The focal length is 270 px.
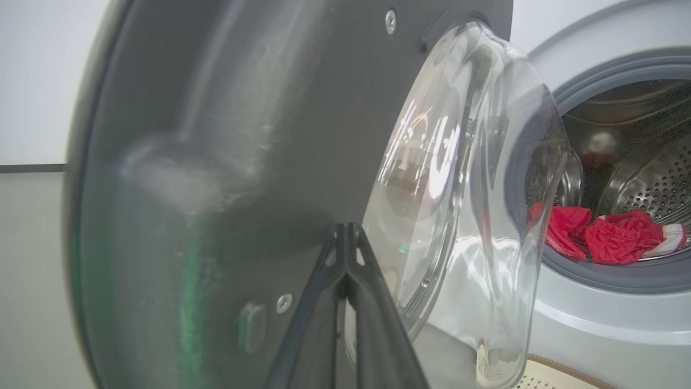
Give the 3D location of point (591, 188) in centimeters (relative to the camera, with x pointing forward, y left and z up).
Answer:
(56.0, -55.4, -0.1)

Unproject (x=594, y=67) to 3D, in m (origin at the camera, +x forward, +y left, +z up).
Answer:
(0.305, -0.311, 0.151)

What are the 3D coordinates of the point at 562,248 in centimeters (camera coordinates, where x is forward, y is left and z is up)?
(42.2, -36.4, -10.1)

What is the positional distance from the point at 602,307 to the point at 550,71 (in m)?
0.370

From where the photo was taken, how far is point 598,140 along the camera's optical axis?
0.531 meters

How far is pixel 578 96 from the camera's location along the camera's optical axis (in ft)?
1.047

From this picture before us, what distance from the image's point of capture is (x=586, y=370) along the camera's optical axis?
411 millimetres

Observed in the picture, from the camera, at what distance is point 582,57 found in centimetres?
30.7

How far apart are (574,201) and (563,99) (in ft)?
1.228

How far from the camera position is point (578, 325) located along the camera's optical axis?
0.403 m

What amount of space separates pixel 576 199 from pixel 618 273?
0.834 ft

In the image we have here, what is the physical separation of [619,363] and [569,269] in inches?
6.51

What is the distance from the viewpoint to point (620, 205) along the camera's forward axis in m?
0.535

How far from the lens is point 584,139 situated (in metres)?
0.545

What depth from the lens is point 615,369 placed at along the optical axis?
383 mm

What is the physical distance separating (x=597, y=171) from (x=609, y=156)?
0.125 feet

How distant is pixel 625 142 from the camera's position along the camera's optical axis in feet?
1.657
